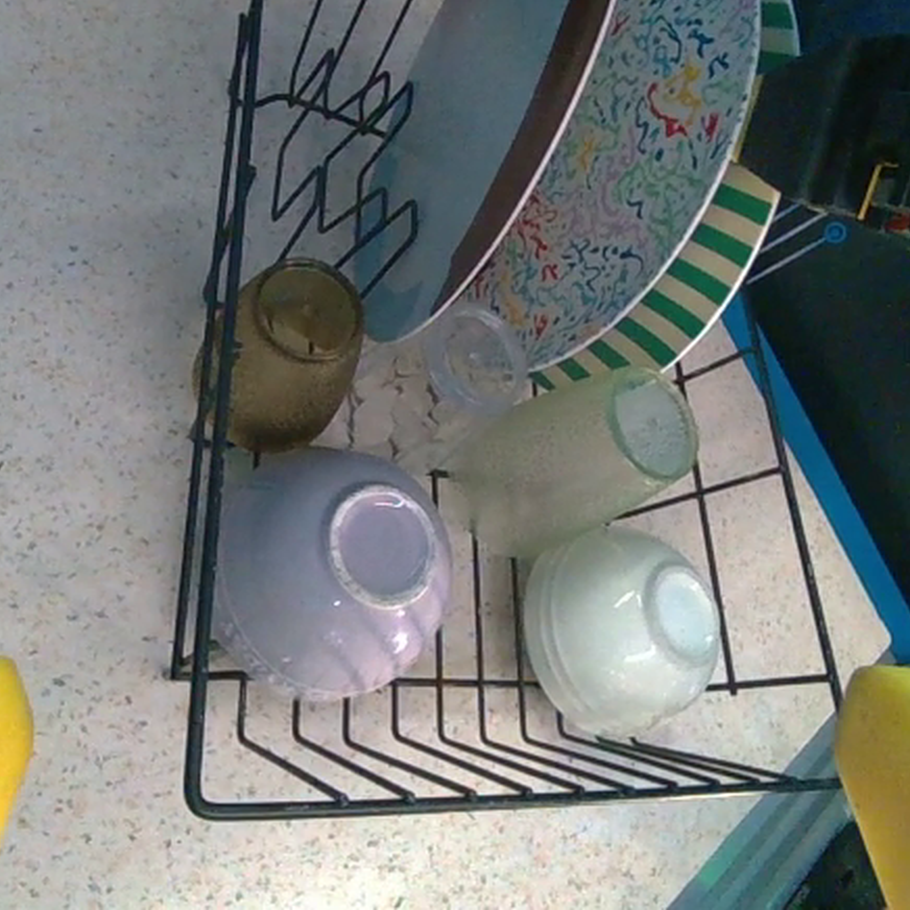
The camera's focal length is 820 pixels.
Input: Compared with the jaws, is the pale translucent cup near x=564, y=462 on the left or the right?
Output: My answer: right.
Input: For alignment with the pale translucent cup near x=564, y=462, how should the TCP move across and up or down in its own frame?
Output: The in-plane displacement from the gripper axis to the pale translucent cup near x=564, y=462 amounts to 0.065 m right and 0.129 m down.
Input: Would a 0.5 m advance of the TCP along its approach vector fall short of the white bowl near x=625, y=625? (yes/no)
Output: No
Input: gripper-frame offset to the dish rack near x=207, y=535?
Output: In the gripper's frame, the offset from the fingertips to the dish rack near x=207, y=535 is 0.074 m left, 0.088 m down and 0.153 m forward.
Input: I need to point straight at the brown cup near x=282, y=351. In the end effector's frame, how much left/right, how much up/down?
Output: The in-plane displacement from the gripper axis to the brown cup near x=282, y=351 amounts to 0.061 m left and 0.058 m down.
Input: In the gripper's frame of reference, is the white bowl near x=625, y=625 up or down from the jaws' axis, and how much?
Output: The TCP, moving up or down in the gripper's frame to center on the white bowl near x=625, y=625, needs to go 0.214 m down.
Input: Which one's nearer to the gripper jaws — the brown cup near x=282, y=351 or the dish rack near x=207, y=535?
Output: The dish rack, it's closer.
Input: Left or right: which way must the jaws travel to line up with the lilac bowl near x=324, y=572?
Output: My answer: left.
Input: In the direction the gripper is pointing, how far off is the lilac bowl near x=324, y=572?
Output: Approx. 0.191 m.
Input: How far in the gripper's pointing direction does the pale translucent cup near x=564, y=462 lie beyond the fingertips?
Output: It's 0.272 m.
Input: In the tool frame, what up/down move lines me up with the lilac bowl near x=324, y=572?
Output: The up/down offset of the lilac bowl near x=324, y=572 from the tool axis, in the tool frame, is 0.133 m down.
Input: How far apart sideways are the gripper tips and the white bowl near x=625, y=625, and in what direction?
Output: 0.100 m right to line up with the white bowl near x=625, y=625.
